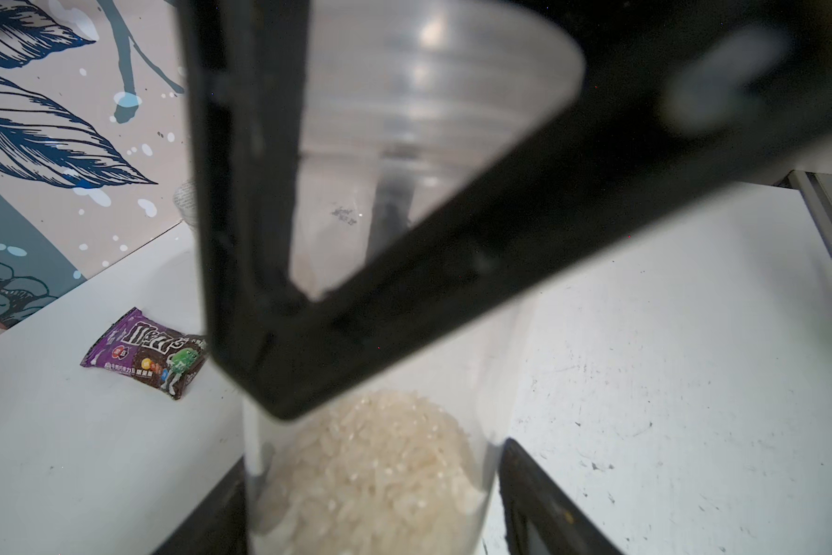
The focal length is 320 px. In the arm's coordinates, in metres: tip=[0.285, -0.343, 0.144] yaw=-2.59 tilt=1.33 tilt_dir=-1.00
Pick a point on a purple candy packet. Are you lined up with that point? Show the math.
Purple candy packet: pixel (145, 351)
Going straight down, the gripper lands at: (405, 554)
Offset right in the picture ~ -0.218 m
Offset up in the picture ~ 0.129 m
Picture right, in the arm's axes = (cos(yaw), sin(yaw)) = (cos(-2.59), sin(-2.59)) = (-0.852, -0.524)
Picture up, in the arm's axes = (-sin(yaw), cos(yaw)) = (0.524, -0.852)
Move = offset right * picture right + offset up * picture up = -0.218 * (-0.852, -0.524) + 0.129 * (0.524, -0.852) = (0.253, 0.004) m
New position = tip + move = (0.285, -0.343) + (0.253, 0.004) = (0.538, -0.339) m
Distance to move = sqrt(0.253**2 + 0.004**2) = 0.253 m
Lined up (within 0.02 m)? 0.253 >= 0.02, so no
